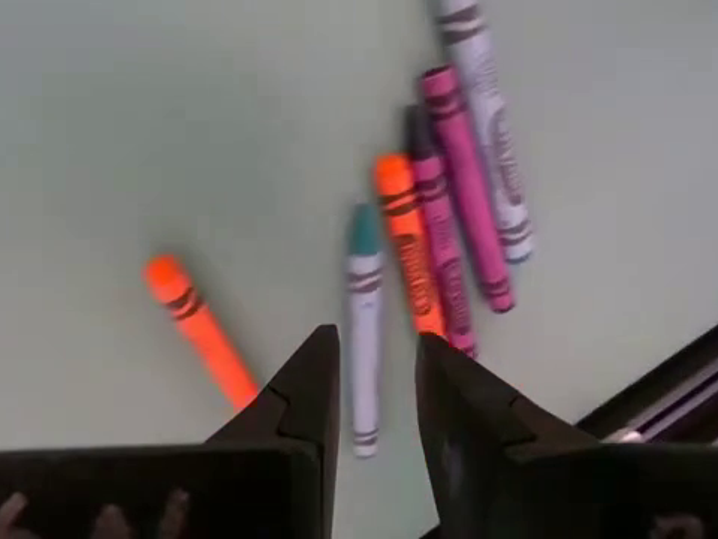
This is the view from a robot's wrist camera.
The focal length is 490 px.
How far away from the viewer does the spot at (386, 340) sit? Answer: About 15.0 cm
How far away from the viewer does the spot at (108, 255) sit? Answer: About 11.4 cm
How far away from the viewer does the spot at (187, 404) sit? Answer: About 14.0 cm
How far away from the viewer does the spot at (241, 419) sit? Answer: About 6.6 cm
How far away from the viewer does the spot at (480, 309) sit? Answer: About 15.7 cm
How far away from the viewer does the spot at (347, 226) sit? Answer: About 13.1 cm
